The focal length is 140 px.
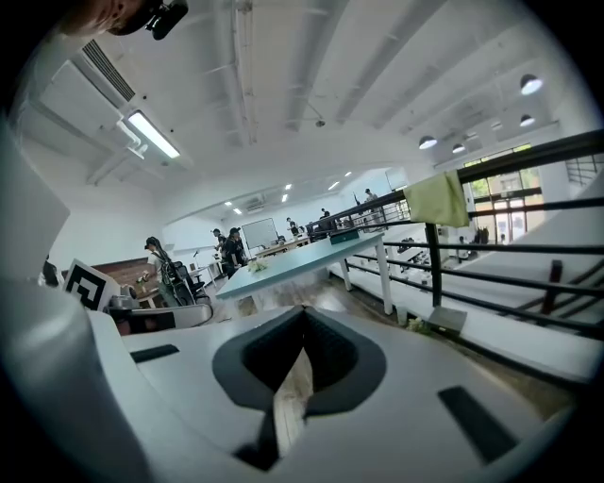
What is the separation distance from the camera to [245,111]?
1.999m

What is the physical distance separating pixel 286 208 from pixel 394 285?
4.991 meters

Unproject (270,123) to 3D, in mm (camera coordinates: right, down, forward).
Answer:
(-754, -2753, 2769)

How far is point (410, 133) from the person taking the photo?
150.88 inches

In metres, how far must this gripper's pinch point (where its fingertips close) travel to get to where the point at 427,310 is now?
1.266

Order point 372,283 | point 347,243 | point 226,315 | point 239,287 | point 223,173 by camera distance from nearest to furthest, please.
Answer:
point 239,287 < point 347,243 < point 372,283 < point 226,315 < point 223,173

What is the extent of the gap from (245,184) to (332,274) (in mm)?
2806

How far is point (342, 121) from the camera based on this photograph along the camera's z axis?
134.85 inches

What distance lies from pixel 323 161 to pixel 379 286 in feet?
11.010

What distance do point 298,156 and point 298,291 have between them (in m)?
3.211

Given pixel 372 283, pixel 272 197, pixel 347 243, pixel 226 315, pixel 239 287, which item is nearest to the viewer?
pixel 239 287

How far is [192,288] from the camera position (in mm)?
3006

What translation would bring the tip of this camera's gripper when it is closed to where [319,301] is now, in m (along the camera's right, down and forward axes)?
(0.227, 0.744, 1.652)

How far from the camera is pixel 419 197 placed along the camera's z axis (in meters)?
0.720

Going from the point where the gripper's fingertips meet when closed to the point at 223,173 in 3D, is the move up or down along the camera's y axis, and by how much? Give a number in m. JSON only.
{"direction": "up", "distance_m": 1.689}

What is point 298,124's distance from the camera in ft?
10.006

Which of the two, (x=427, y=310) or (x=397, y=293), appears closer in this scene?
(x=427, y=310)

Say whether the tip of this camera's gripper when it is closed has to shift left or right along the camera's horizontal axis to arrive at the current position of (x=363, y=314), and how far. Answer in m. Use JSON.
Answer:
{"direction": "right", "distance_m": 0.603}

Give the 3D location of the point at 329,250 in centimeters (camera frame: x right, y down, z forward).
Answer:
(19.5, 7.5, 100.5)

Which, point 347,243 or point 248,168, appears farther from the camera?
point 248,168

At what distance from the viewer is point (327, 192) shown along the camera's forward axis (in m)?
5.823

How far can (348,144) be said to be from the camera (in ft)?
11.940

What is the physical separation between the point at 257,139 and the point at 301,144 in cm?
116.2

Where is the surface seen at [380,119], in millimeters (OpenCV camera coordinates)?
(2408, -3717, 3284)

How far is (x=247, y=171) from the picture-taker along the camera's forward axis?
10.362 ft

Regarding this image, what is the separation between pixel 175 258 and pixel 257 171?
334.3 centimetres

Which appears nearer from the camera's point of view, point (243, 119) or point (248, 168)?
point (243, 119)
